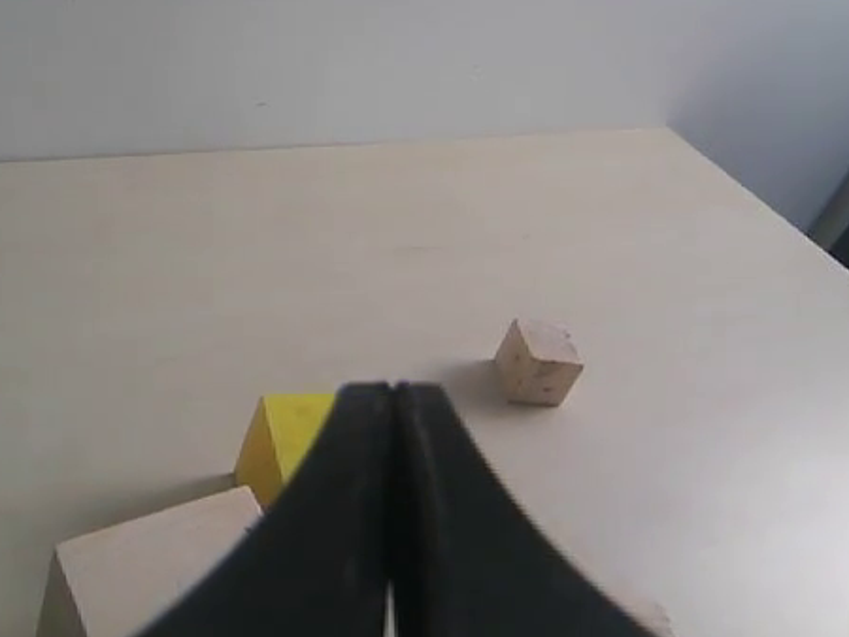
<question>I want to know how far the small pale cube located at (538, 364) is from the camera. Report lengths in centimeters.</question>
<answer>59.4 cm</answer>
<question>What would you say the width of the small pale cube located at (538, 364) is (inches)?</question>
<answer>2.3 in</answer>
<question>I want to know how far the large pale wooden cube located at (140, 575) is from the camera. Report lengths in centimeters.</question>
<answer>34.5 cm</answer>
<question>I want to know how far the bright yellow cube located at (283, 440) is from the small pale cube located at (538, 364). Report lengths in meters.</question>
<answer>0.212 m</answer>
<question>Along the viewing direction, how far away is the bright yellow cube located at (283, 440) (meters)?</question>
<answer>0.440 m</answer>
